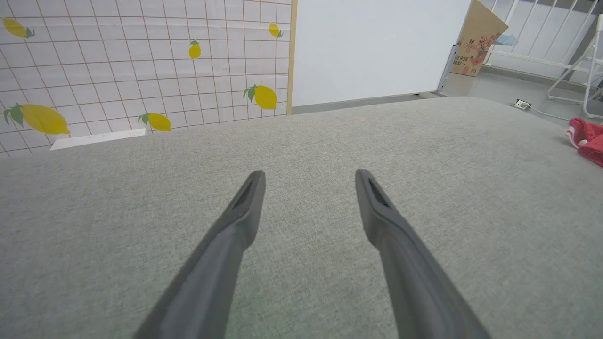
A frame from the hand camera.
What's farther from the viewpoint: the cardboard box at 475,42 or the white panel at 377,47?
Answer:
The cardboard box.
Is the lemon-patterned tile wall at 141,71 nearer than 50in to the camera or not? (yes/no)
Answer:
Yes.
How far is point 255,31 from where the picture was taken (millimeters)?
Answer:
662mm.
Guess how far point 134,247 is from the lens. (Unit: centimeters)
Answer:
12.2cm.
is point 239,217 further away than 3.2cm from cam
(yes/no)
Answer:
Yes.
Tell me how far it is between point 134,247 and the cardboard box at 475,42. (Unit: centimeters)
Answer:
291.4cm.
